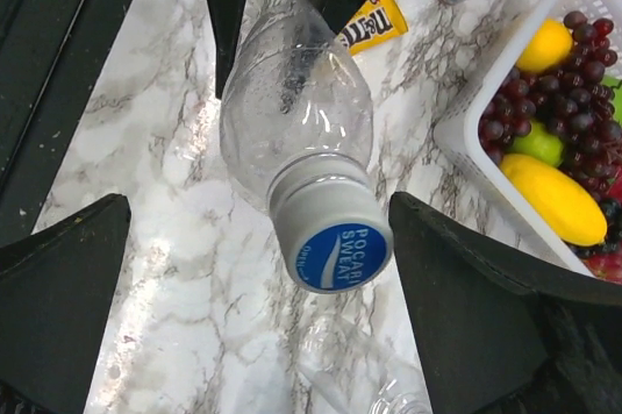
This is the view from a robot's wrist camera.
[request] How much is the width of the bottle (centimetres)?
[reply] 5.8
[request] What's the z-distance of the blue-and-white cap from the camera (centimetres)?
[reply] 11.8
[request] I'm wondering how far the blue-and-white cap near x=334, y=241 is from the counter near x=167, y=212. (Unit: centimetres)
[reply] 32.5
